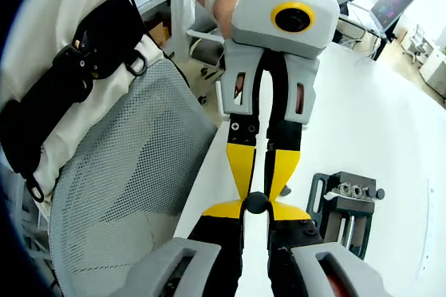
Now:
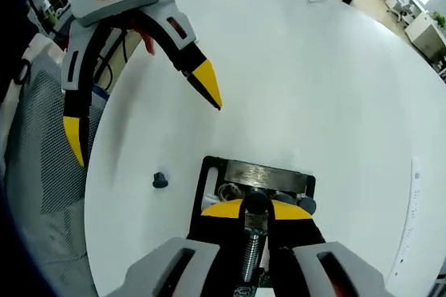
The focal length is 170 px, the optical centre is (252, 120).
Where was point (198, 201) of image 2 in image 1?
[312, 203]
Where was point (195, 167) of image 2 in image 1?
[307, 180]
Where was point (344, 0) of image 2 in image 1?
[373, 58]
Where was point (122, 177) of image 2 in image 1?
hidden
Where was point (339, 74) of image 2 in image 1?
[379, 121]
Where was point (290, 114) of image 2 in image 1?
[357, 147]
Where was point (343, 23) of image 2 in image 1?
[377, 80]
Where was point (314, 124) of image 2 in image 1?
[370, 153]
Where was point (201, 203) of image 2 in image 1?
[314, 204]
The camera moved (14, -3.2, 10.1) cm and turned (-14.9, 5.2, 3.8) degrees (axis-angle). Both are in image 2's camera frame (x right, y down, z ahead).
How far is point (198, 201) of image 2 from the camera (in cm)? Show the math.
Match in image 1: (312, 203)
Lens distortion: too large to triangulate
Estimated depth ≈ 17.0 cm
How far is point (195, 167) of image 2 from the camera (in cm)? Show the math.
Match in image 1: (307, 180)
Lens distortion: too large to triangulate
Estimated depth ≈ 18.7 cm
